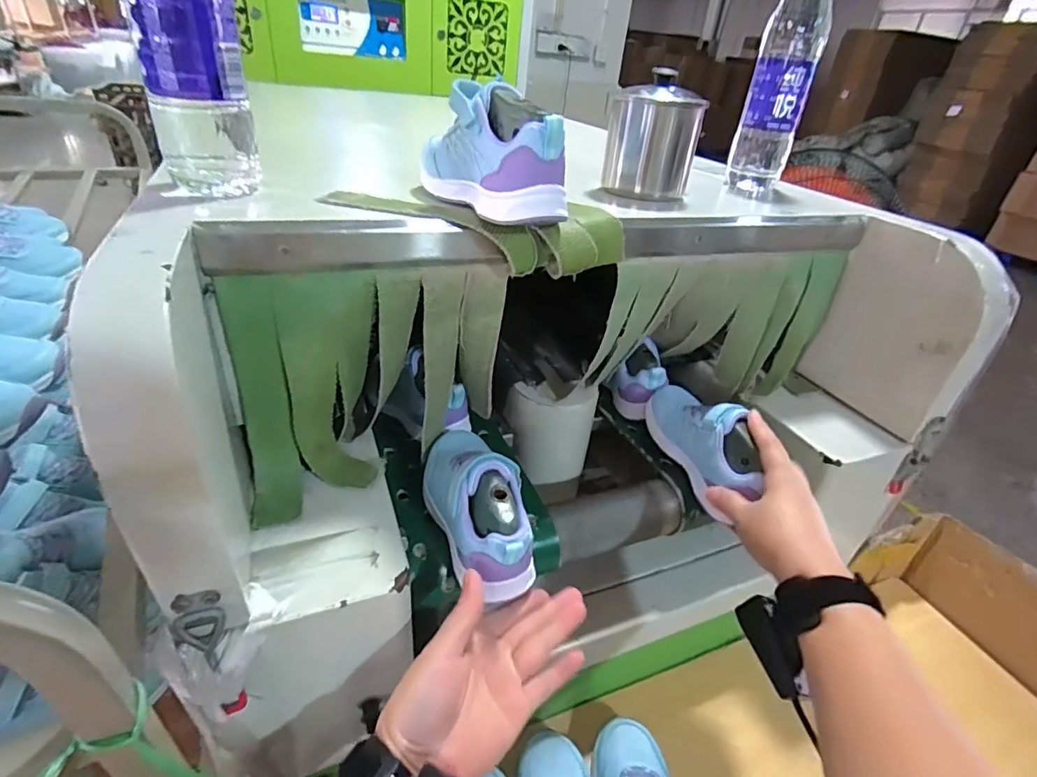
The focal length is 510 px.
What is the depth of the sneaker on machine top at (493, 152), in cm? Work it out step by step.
Edge pixels: (421, 156), (565, 156)
Actual size: about 10.9 cm
Apparent size = 565 - 421 = 144 px
Depth = focal length * actual size / apparent size = 510 * 10.9 / 144 = 38.6 cm
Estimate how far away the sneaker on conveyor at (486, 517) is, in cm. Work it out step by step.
Edge pixels: (457, 429), (495, 606)
Actual size: about 15.3 cm
Apparent size = sqrt((495 - 457)^2 + (606 - 429)^2) = 181 px
Depth = focal length * actual size / apparent size = 510 * 15.3 / 181 = 43.1 cm
